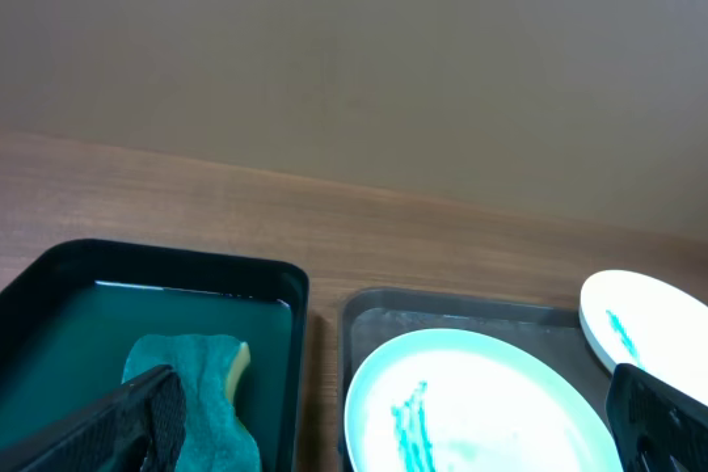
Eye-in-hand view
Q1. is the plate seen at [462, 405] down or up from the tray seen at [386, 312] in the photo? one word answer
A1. Down

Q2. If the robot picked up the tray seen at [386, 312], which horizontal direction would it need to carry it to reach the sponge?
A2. Left

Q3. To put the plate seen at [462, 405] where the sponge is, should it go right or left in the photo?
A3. Left

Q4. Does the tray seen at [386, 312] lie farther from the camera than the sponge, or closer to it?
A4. Farther

